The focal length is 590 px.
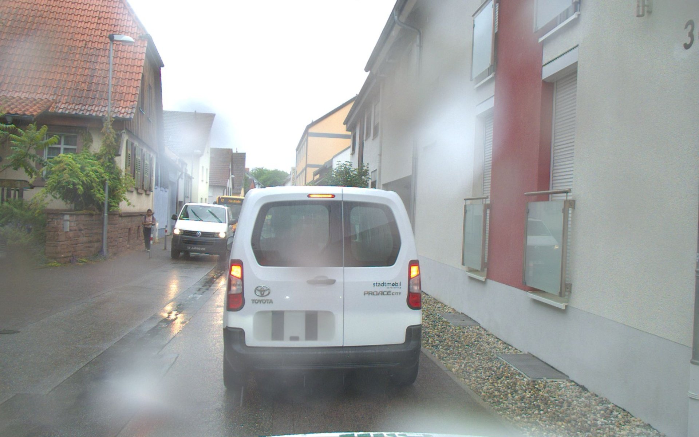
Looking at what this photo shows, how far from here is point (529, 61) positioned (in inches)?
293

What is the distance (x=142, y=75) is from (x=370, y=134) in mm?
8608

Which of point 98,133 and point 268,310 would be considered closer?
point 268,310

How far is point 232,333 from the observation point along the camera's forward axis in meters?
4.77

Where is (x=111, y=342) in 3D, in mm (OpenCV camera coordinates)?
(-2972, 1476, 7166)

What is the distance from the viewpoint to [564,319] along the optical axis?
20.3 ft

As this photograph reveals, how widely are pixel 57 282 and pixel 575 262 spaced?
10.7 m

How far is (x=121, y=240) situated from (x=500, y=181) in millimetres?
14604

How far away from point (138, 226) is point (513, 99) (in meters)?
18.3

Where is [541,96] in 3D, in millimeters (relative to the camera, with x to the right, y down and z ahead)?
(2223, -1344, 7005)

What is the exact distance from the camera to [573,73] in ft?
21.4

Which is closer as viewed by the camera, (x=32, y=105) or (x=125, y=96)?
(x=32, y=105)

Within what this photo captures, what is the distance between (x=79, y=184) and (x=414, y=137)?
9084 mm

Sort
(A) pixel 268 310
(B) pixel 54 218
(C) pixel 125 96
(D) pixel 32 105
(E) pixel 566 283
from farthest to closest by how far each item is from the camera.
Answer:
(C) pixel 125 96, (D) pixel 32 105, (B) pixel 54 218, (E) pixel 566 283, (A) pixel 268 310

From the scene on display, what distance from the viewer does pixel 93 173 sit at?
16.1 metres

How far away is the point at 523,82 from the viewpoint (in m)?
7.59

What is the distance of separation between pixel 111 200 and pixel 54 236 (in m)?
2.77

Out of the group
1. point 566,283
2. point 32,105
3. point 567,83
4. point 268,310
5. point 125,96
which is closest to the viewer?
point 268,310

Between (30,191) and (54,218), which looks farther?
(30,191)

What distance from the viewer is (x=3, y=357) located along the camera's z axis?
19.9 feet

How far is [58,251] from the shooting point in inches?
597

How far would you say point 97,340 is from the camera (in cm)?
713

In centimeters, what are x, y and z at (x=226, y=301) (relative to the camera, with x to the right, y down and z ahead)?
(-108, 70, 495)
